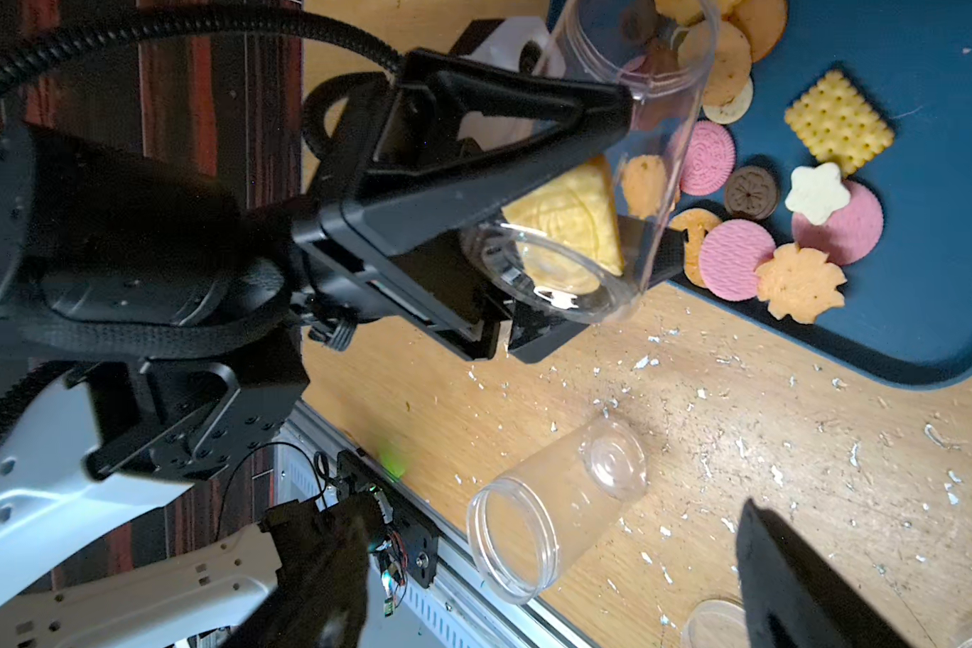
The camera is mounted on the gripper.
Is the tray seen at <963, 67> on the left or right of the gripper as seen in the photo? right
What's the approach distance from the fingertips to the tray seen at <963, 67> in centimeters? 17.4
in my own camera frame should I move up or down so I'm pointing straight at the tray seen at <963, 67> up
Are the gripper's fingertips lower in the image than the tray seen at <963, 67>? yes
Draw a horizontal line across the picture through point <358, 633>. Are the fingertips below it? no
